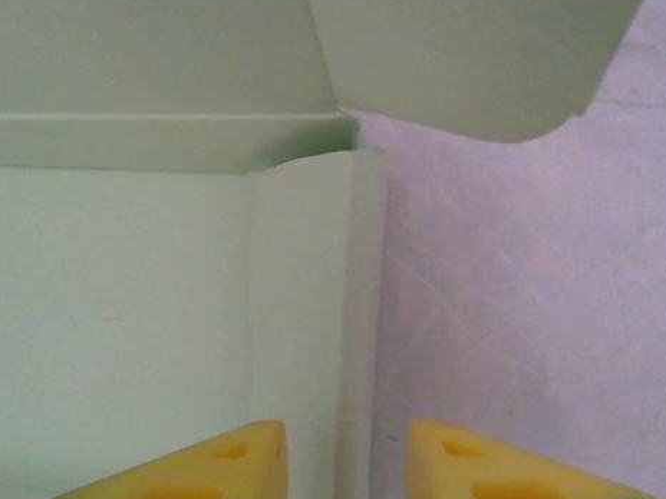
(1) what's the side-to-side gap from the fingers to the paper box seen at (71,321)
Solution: 76 mm left.
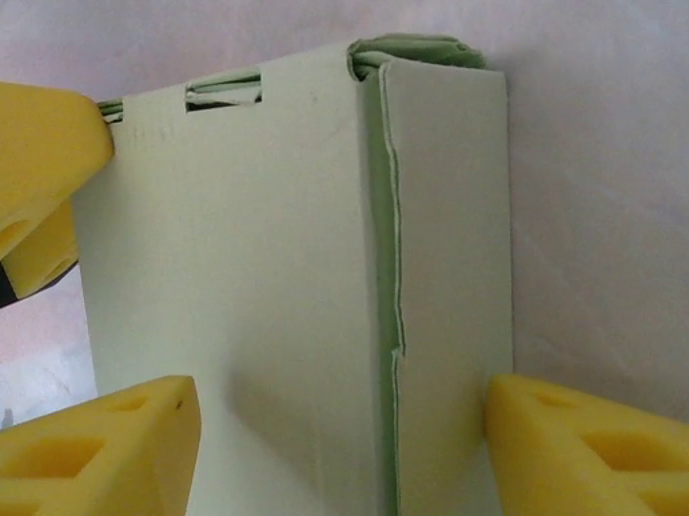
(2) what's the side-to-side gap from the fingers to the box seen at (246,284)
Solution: 16 mm left.
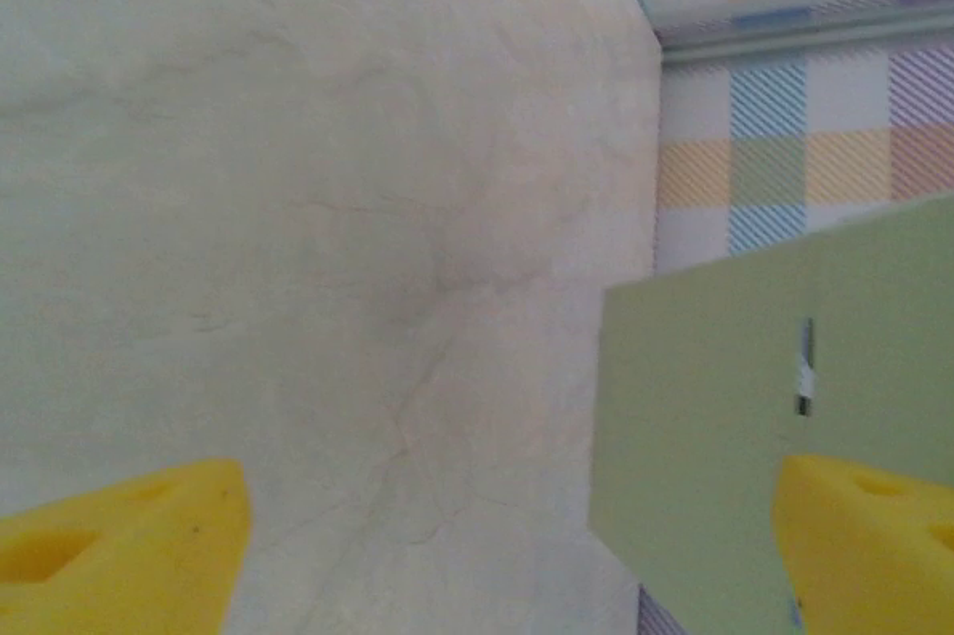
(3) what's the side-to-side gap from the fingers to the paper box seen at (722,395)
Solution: 58 mm right.
